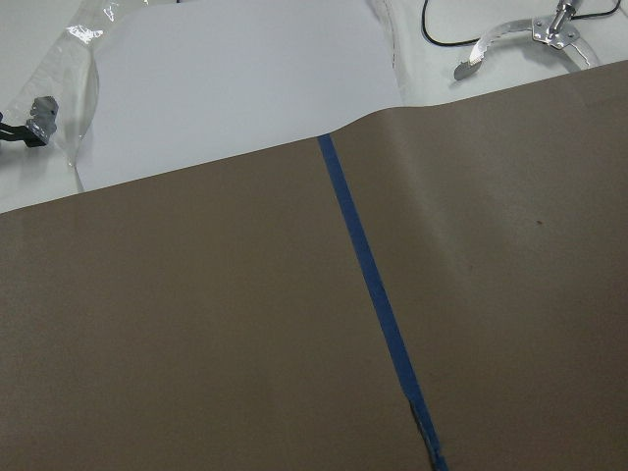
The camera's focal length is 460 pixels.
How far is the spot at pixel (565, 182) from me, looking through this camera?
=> 32.2cm from the camera.
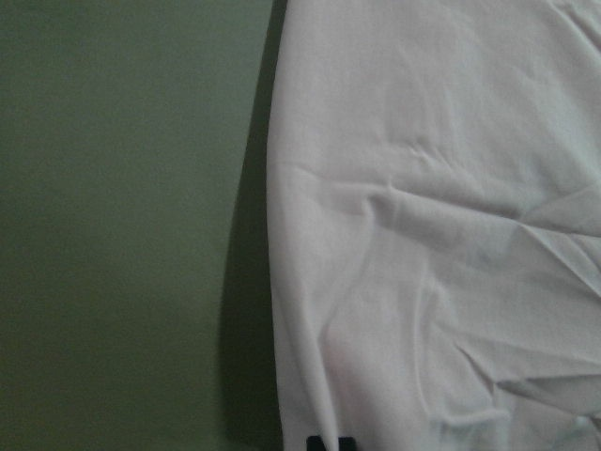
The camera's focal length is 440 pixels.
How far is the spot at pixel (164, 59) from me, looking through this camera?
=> 16.4cm from the camera.
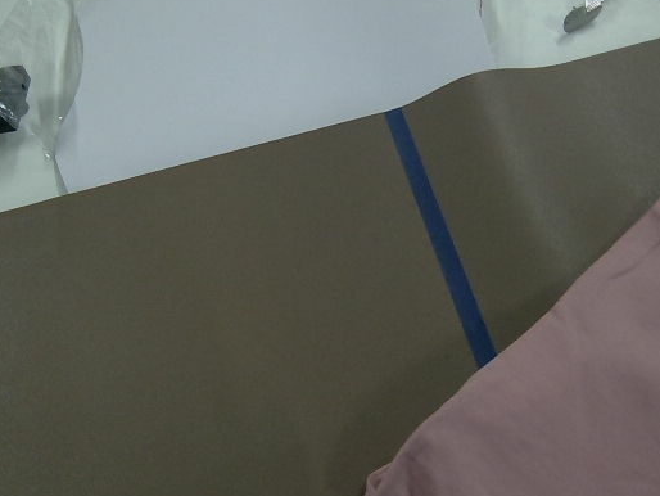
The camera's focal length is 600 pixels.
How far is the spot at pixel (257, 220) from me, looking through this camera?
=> 31.6cm from the camera.
